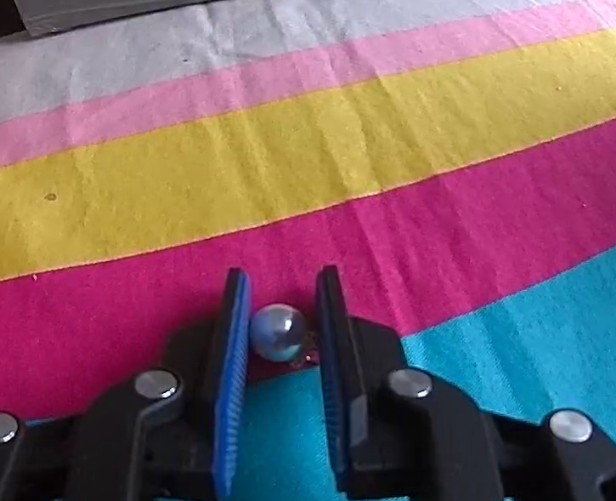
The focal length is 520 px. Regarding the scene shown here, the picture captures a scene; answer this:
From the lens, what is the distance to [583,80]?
0.18m

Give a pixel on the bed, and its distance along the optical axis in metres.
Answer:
[370, 141], 0.161 metres

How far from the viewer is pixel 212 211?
149mm

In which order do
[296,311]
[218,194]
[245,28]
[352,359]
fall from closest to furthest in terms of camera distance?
[352,359], [296,311], [218,194], [245,28]

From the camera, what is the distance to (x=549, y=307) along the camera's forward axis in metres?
0.13

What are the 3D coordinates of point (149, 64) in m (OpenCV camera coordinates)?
(-0.059, -0.069, 0.181)

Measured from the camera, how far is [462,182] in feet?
0.50

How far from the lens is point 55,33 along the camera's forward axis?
0.19 m

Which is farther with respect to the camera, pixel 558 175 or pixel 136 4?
pixel 136 4

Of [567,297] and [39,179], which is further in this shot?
[39,179]

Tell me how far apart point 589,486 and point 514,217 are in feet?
0.33

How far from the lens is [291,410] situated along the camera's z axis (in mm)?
121

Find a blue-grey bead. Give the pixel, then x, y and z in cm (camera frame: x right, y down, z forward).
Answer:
(278, 330), at (-0.7, 1.9, 12.1)

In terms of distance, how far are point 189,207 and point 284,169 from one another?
31 mm

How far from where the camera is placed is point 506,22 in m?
0.19

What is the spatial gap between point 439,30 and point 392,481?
0.17 m

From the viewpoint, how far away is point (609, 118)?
165 mm

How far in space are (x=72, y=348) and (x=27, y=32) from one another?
0.15 meters

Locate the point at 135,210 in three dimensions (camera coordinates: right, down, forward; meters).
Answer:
(-0.051, -0.011, 0.149)
